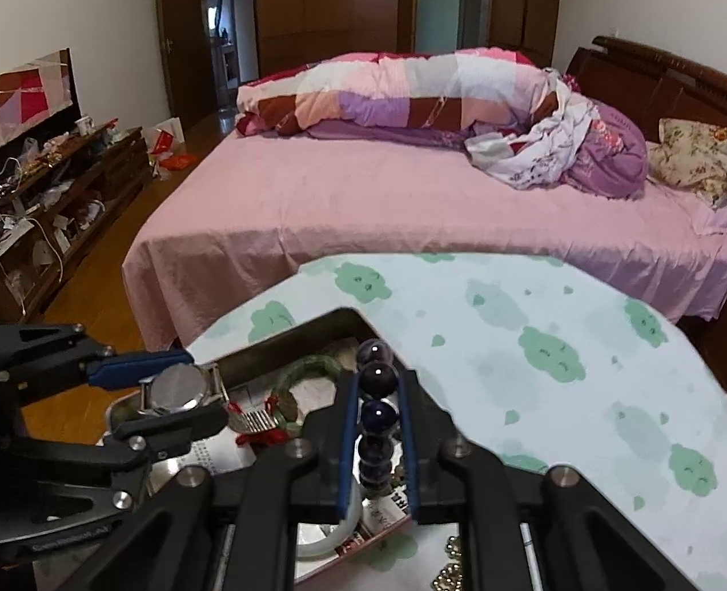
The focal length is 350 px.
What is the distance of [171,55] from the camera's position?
228.1 cm

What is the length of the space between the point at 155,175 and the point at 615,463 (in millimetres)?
2637

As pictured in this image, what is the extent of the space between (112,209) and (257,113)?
47.00 inches

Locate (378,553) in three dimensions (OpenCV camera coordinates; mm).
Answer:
(8, 160, 174)

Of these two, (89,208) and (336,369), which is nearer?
(336,369)

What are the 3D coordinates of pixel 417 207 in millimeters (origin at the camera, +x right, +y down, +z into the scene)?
(117, -193, 746)

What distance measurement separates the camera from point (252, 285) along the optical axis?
2.460 ft

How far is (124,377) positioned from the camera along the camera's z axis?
142 mm

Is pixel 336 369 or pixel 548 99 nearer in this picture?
pixel 336 369

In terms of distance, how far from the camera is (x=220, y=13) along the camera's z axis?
122.97 inches

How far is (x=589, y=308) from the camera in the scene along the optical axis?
0.302 m

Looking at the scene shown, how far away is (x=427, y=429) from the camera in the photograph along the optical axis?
0.089m

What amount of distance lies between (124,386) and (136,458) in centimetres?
5.8

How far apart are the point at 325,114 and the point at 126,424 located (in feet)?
3.609

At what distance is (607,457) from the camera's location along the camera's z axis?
20.1cm

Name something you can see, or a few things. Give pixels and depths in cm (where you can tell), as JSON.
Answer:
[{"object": "red knot", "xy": [270, 437]}, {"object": "rolled quilt", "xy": [402, 92], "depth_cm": 91.3}, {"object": "pink bed", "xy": [385, 212], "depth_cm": 73.0}]

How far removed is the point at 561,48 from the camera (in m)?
2.171
